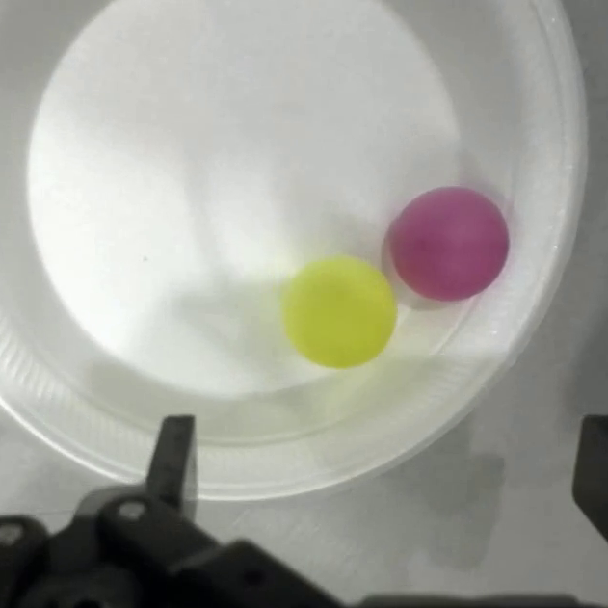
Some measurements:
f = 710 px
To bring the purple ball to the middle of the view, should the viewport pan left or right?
right

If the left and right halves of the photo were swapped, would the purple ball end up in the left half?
yes

